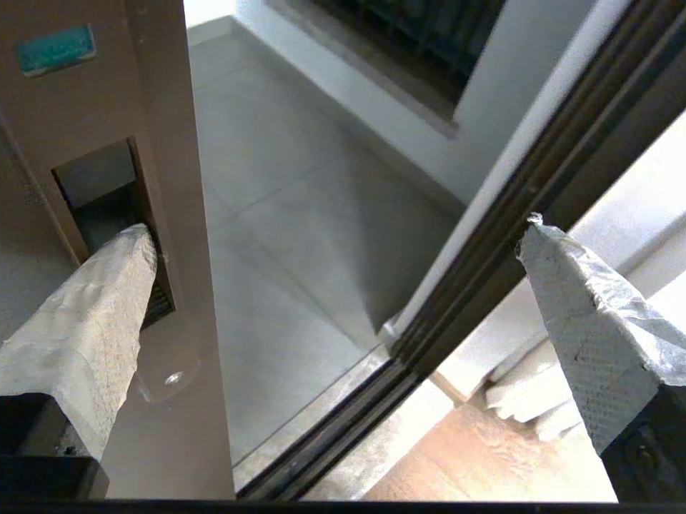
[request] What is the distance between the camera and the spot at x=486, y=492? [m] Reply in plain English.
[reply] Along the camera's viewing axis, the spot at x=486, y=492 is 1.048m out.
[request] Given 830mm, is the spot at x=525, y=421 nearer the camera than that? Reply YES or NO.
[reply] NO
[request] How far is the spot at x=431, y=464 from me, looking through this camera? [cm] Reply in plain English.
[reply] The distance from the camera to the spot at x=431, y=464 is 107.5cm.
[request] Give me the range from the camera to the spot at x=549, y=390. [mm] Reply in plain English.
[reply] In this image, the depth of the spot at x=549, y=390 is roughly 1021mm.
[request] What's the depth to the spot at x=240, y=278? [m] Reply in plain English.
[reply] Seen from the camera, the spot at x=240, y=278 lies at a depth of 1.306m.
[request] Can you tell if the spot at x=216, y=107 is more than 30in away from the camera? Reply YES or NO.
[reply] YES
